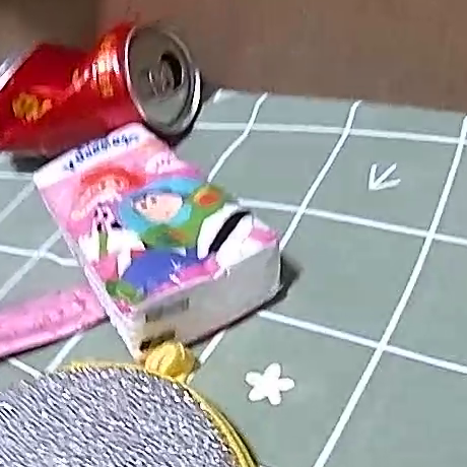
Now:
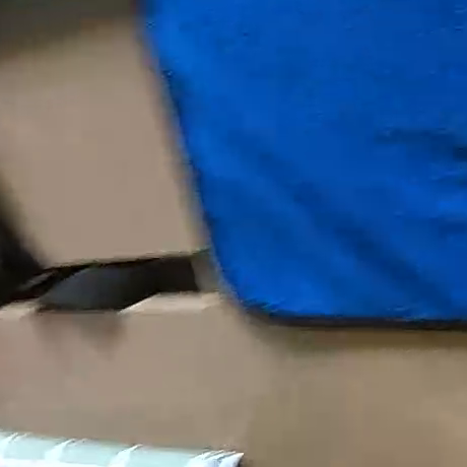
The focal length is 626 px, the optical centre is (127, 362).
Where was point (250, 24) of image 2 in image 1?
out of view
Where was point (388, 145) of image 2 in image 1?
out of view
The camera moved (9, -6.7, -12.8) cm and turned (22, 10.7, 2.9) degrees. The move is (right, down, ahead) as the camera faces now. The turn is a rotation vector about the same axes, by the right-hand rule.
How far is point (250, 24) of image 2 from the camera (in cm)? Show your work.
In image 1: out of view, so can't triangulate
Depth ≈ 22.9 cm
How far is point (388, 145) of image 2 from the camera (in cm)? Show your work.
In image 1: out of view, so can't triangulate
Depth ≈ 23.2 cm
